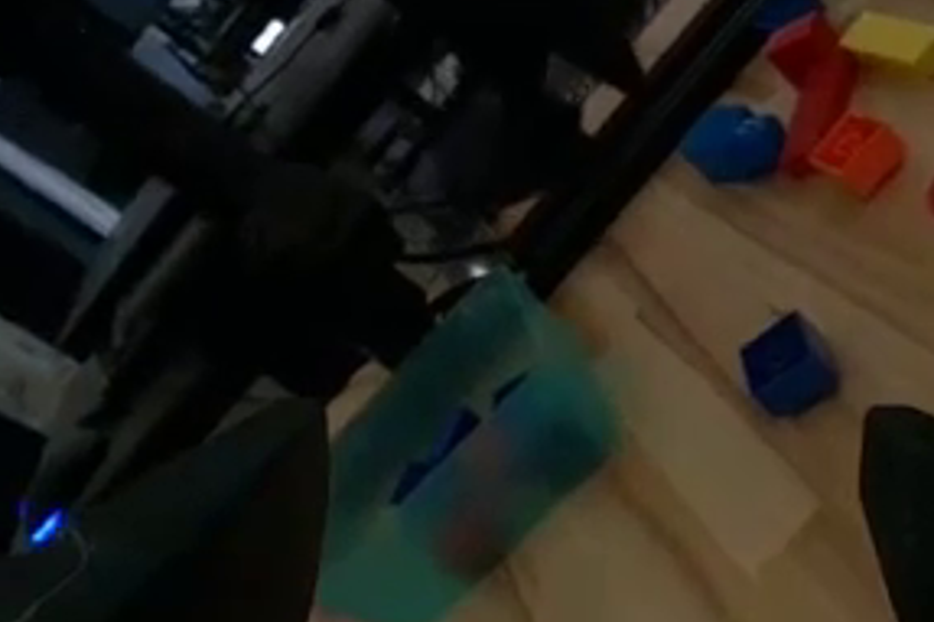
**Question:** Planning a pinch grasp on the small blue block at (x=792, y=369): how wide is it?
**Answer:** About 0.036m.

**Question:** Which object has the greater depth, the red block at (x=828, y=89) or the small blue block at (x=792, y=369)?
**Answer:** The red block.

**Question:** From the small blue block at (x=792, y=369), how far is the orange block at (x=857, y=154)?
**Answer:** About 0.118m.

